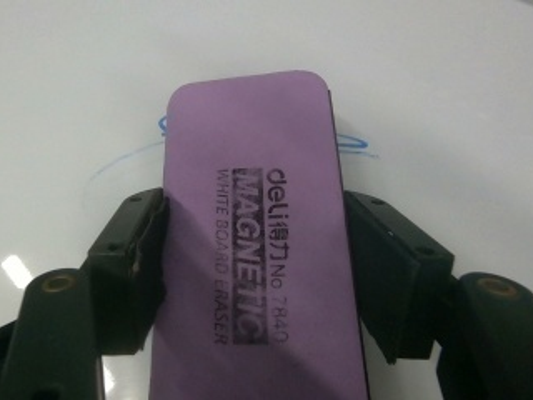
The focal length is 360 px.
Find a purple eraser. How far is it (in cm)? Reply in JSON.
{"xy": [257, 334], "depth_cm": 7.9}
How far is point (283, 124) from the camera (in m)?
0.096
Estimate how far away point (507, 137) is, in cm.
12.8
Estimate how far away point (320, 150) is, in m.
0.092
